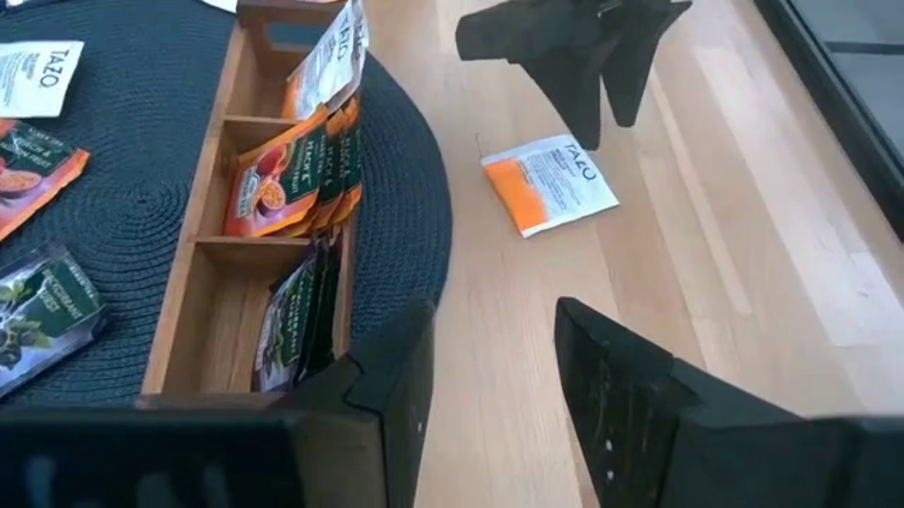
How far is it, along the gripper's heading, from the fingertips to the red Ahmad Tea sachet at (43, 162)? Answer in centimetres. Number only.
17.8

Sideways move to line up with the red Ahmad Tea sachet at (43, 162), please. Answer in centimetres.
left 25.7

